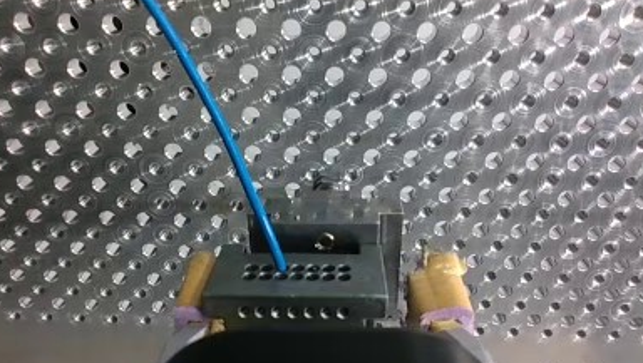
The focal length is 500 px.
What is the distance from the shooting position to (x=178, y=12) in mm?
226

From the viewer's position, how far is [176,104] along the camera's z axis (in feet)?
0.799

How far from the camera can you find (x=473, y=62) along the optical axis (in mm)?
231

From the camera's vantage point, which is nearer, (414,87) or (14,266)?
(414,87)

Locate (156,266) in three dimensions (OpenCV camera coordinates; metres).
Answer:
(-0.094, 0.049, 0.285)

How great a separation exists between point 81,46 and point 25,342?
19.6cm

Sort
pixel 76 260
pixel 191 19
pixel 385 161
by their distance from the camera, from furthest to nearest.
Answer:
pixel 76 260 > pixel 385 161 > pixel 191 19

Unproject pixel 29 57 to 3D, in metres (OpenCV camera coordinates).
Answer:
(-0.135, -0.057, 0.236)

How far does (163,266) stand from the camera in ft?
0.935

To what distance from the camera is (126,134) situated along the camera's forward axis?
0.823 ft

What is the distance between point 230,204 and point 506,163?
0.468 ft

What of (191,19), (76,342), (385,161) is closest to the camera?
(191,19)

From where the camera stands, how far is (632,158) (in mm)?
249

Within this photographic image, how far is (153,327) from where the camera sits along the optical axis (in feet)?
0.999

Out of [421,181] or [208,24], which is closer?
[208,24]

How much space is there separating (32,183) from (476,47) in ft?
0.757

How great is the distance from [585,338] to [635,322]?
0.029 meters

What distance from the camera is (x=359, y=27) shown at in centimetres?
22.6

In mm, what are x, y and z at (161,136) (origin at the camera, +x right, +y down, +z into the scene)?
(-79, -22, 251)

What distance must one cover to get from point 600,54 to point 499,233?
98 millimetres

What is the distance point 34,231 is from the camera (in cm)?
27.7

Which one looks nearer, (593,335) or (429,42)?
(429,42)

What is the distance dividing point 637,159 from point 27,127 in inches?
11.81
